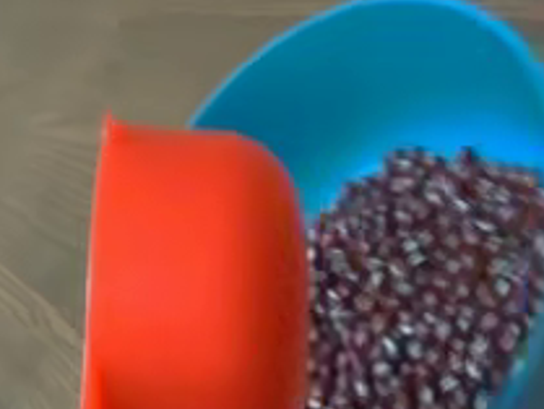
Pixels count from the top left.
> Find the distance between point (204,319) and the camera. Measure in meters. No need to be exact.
Around 0.10 m
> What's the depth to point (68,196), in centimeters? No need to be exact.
Around 58 cm
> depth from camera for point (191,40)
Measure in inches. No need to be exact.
Around 22 in
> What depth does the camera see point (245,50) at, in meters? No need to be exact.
Around 0.50 m
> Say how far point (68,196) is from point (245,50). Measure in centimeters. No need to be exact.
Around 17 cm
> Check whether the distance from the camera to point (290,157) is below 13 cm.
No
